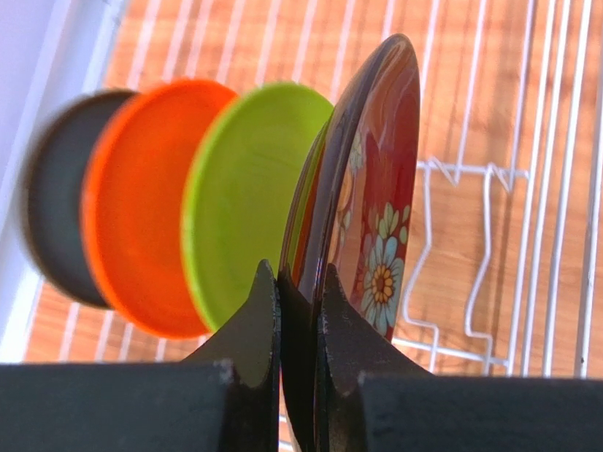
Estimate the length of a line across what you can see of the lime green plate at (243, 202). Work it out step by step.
Physical size ≈ 12.1 cm
Edge pixels: (200, 314), (280, 82)
Size in the image = √((280 − 200)² + (314 − 82)²) = 245 px
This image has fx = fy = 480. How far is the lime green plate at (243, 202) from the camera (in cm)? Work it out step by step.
Distance from the camera = focal length × physical size ÷ size in the image = 480 × 12.1 ÷ 245 = 23.7 cm
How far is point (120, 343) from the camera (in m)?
0.37
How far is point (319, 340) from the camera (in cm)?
8.6
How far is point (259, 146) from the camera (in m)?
0.24
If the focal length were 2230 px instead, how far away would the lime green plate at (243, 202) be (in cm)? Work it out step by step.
Distance from the camera = focal length × physical size ÷ size in the image = 2230 × 12.1 ÷ 245 = 110.1 cm
